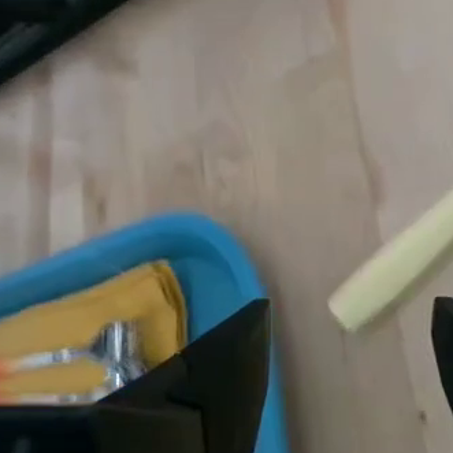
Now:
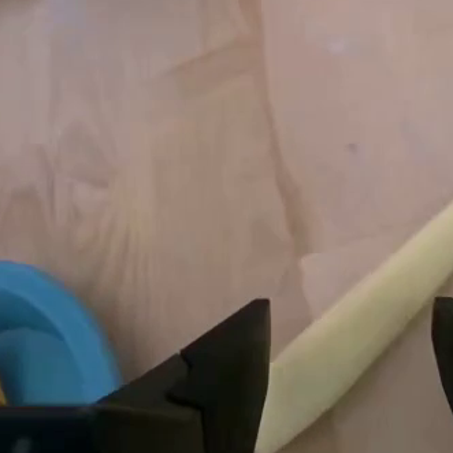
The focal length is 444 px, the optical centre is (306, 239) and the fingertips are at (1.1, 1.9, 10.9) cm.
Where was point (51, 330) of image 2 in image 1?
[216, 257]
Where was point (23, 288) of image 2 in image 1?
[201, 229]
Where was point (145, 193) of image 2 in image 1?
[268, 168]
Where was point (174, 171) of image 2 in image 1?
[288, 152]
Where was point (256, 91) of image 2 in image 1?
[346, 91]
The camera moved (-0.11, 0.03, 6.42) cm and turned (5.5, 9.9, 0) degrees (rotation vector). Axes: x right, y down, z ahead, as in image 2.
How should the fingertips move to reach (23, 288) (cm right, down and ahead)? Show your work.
Same point in image 1: (201, 229)
Lens distortion: small
With the camera's turn undone = (201, 229) rotated by (-5.5, -9.9, 0) degrees = (115, 272)
Parallax in x = 115 − 23 = 92 px
Pixels from centre = 115 − 306 = -191 px
Depth = (focal length × move right − pixels from centre × move ahead) / parallax = (444 × (-0.11) − (-191) × 6.42) / 92 = (-48.84 − (-1226.22)) / 92 = 1177.38 / 92 = 12.8 cm
Right of the camera = (x − centre x) × depth / focal length = (23 − 306) × 12.8 / 444 = -8.2 cm
Down from the camera = (y − centre y) × depth / focal length = (288 − 239) × 12.8 / 444 = 1.4 cm
Offset = (right, down, depth) − fingertips = (-8.2, 1.4, 12.8) − (1.1, 1.9, 10.9) = (-9.3, -0.5, 1.9) cm
If I closed now, would that point be between the fingertips? no
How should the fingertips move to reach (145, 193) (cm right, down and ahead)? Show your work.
Same point in image 1: (268, 168)
Lens distortion: small
With the camera's turn undone = (268, 168) rotated by (-5.5, -9.9, 0) degrees = (190, 210)
Parallax in x = 190 − 145 = 45 px
Pixels from centre = 190 − 306 = -116 px
Depth = (focal length × move right − pixels from centre × move ahead) / parallax = (444 × (-0.11) − (-116) × 6.42) / 45 = (-48.84 − (-744.72)) / 45 = 695.88 / 45 = 15.5 cm
Right of the camera = (x − centre x) × depth / focal length = (145 − 306) × 15.5 / 444 = -5.6 cm
Down from the camera = (y − centre y) × depth / focal length = (193 − 239) × 15.5 / 444 = -1.6 cm
Offset = (right, down, depth) − fingertips = (-5.6, -1.6, 15.5) − (1.1, 1.9, 10.9) = (-6.7, -3.5, 4.6) cm
If I closed now, would that point be between the fingertips? no
